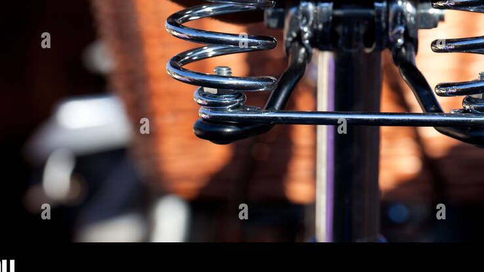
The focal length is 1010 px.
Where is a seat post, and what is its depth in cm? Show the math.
Location: (348, 147)
Opposite edges: (346, 240), (349, 50)
Size in the image = sqrt((349 - 346)**2 + (240 - 50)**2) = 190 px
Real size ~ 8.7 cm
Distance = focal length * real size / size in the image = 1010 * 8.7 / 190 = 46.2 cm
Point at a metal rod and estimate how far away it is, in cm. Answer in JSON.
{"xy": [346, 115], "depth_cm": 38.8}
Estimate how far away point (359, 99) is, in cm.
44.9
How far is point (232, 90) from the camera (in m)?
0.396
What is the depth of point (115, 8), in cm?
70.8
